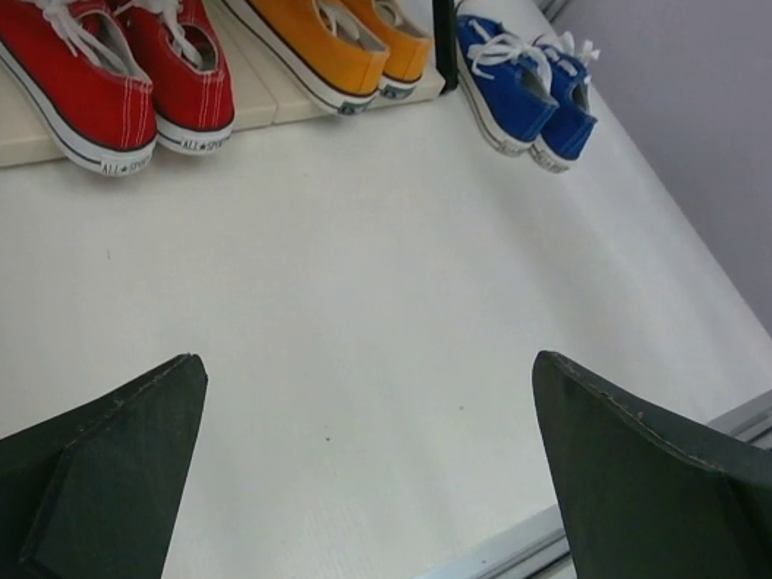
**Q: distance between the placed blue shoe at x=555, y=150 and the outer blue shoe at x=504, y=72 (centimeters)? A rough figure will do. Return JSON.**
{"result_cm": 11}

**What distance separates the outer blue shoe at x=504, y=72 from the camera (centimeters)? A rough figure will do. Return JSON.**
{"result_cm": 67}

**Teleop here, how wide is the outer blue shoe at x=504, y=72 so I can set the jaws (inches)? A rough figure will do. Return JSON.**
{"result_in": 4}

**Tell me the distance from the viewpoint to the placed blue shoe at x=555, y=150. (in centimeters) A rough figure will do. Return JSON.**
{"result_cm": 68}

